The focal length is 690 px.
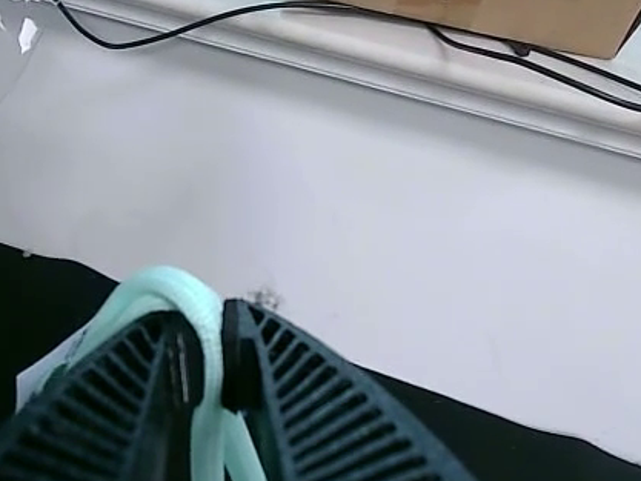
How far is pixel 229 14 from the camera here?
37.5 centimetres

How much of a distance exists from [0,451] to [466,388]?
47.6 centimetres

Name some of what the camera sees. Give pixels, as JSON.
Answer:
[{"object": "wire", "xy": [105, 43]}]

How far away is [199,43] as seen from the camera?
1.348 ft

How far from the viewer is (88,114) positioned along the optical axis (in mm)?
477

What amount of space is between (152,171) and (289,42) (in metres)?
0.166

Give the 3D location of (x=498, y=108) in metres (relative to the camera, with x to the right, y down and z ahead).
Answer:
(0.095, -0.071, 0.376)

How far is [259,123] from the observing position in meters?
0.440

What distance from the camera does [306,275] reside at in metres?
0.512

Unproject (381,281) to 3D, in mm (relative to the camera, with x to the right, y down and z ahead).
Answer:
(43, 29, 496)

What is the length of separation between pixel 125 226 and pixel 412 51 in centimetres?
27.9

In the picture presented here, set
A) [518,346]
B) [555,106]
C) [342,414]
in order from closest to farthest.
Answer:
[342,414] < [555,106] < [518,346]

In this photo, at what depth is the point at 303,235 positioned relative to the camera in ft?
1.607

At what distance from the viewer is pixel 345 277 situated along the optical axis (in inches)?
19.79

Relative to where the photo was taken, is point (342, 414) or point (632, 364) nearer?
point (342, 414)

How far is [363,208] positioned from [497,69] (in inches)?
5.28

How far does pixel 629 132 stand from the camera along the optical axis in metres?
0.362

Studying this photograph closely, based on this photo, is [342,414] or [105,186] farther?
[105,186]
